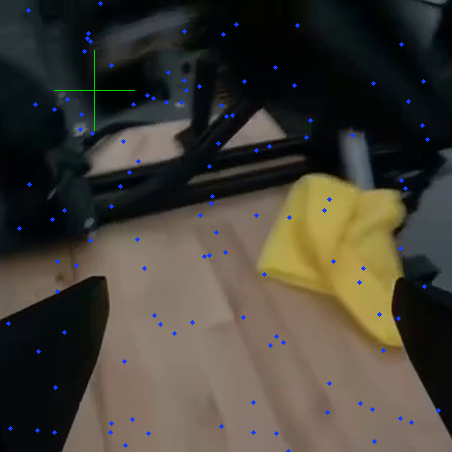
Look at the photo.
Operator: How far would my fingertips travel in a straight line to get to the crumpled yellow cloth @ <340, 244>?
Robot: 32.0 centimeters.
